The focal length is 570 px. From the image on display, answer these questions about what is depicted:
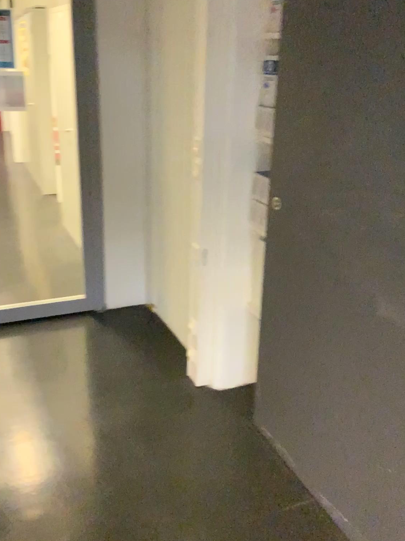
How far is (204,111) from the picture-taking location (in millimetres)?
2419

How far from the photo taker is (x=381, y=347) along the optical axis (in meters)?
1.71

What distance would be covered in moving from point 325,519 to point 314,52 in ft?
5.34

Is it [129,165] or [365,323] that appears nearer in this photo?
[365,323]

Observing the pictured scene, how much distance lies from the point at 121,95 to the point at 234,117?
1128mm

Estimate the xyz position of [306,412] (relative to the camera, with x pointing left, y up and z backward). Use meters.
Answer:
(-0.39, -0.53, -2.16)

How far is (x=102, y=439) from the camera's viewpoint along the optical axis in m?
2.48

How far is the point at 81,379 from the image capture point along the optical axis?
2.92 m

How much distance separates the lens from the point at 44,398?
2.75m

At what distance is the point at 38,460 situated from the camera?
2.34 meters

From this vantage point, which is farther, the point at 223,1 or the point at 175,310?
the point at 175,310

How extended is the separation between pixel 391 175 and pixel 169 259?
6.13 feet

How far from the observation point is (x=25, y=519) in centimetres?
205

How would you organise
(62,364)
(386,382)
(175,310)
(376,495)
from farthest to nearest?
(175,310)
(62,364)
(376,495)
(386,382)

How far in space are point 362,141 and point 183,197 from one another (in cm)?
144

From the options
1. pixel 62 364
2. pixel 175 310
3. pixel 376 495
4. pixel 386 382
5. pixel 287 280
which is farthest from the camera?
pixel 175 310

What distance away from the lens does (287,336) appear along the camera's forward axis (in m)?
2.23

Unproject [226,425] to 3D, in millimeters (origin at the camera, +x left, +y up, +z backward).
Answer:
(-107, -701, -2602)

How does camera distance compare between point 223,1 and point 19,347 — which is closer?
point 223,1

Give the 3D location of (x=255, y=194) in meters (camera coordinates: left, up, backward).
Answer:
(-0.24, 0.34, -2.55)

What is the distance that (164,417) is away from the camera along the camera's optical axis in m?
2.65

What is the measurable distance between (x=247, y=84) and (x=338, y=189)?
2.63 feet

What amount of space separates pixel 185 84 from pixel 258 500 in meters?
1.93
